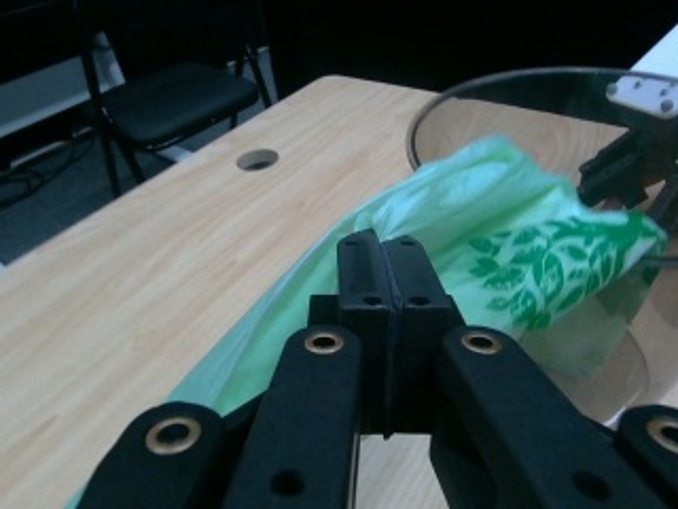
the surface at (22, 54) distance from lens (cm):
158.0
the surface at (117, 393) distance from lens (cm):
31.3
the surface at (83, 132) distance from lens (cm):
207.2
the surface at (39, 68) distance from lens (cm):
163.5
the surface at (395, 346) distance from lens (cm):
8.1
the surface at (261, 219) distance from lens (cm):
45.0
